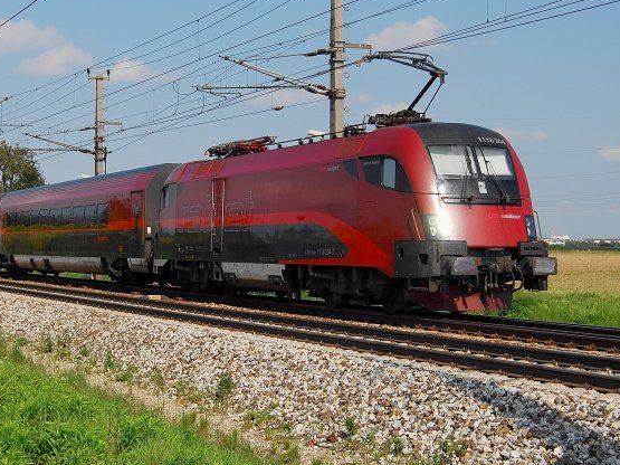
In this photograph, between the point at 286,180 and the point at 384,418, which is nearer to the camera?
the point at 384,418

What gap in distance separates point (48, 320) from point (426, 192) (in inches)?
362

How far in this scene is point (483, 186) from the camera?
16.8 metres

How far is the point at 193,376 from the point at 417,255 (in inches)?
193

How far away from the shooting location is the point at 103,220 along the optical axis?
3004 cm

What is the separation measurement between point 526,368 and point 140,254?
18408 mm

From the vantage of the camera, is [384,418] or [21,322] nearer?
[384,418]

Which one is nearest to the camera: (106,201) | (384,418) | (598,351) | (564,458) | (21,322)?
(564,458)

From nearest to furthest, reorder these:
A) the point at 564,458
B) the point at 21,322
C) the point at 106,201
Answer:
the point at 564,458 < the point at 21,322 < the point at 106,201

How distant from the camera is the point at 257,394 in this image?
38.6 ft

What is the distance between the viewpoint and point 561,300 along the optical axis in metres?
26.5

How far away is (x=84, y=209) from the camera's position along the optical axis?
103ft

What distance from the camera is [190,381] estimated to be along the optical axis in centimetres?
1303

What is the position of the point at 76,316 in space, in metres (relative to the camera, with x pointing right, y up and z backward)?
(-5.30, -1.92, -19.66)

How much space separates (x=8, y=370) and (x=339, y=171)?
8650 millimetres

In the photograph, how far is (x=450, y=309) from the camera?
16617mm

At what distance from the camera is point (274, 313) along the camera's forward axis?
19318mm

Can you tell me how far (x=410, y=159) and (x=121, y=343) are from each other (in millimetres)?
6342

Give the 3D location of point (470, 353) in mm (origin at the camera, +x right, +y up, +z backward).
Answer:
(2320, -1756, -13075)

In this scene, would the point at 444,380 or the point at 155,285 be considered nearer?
the point at 444,380

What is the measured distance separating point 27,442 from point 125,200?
71.5 ft

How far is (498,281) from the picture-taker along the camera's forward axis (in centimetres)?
1711

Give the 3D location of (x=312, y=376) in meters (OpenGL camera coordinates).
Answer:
(0.02, -1.92, -11.85)
